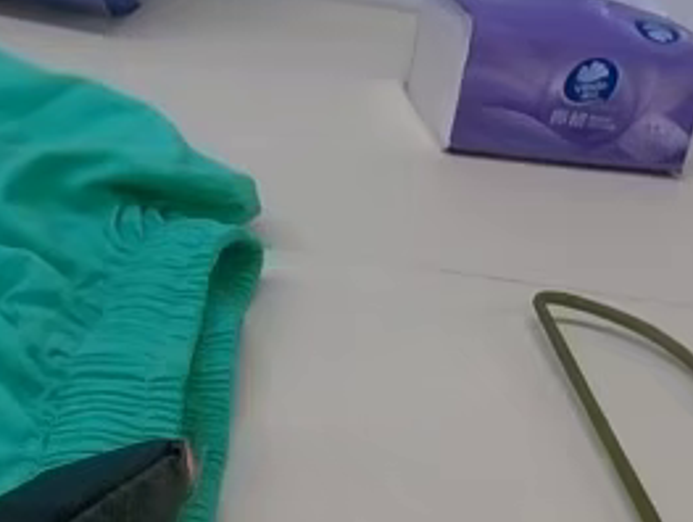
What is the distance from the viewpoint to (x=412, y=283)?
13.36 inches

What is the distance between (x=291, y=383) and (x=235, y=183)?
9.2 centimetres

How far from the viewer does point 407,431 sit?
0.258 metres

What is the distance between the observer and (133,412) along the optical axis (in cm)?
22.9

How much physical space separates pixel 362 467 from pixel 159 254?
9.5 cm

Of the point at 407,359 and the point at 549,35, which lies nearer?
the point at 407,359

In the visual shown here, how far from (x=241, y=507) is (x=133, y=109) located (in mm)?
200

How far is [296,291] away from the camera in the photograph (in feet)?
1.049

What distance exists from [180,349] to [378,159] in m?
0.214

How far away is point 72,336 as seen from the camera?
0.257m

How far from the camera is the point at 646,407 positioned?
0.289 m

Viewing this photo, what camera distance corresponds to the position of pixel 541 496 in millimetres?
242

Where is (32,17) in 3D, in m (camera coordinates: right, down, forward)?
(-0.156, -0.120, 0.547)

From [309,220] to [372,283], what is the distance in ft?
0.167

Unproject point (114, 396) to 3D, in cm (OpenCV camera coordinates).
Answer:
(-5.1, 3.0, 23.3)

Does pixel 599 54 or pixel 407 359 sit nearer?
pixel 407 359

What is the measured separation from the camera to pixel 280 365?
27.6 centimetres

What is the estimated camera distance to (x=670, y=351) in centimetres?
32.2

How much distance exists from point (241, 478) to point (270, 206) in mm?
165

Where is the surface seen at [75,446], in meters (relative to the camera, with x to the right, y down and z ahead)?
(-0.056, 0.039, 0.217)
